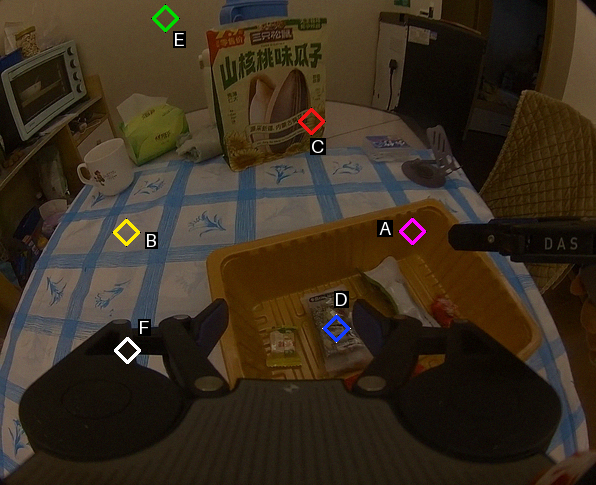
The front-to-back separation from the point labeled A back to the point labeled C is 0.161 m.
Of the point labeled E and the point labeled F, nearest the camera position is the point labeled F.
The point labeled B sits 0.368 m from the camera.
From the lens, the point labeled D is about 0.243 m away.
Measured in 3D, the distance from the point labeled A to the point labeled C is 0.278 m.
